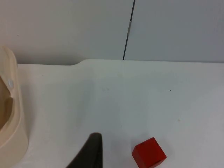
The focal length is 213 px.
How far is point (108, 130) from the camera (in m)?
0.530
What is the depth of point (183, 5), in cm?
52.5
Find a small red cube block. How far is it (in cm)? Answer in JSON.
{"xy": [149, 153], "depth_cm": 45.1}
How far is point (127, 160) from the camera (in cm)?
48.9
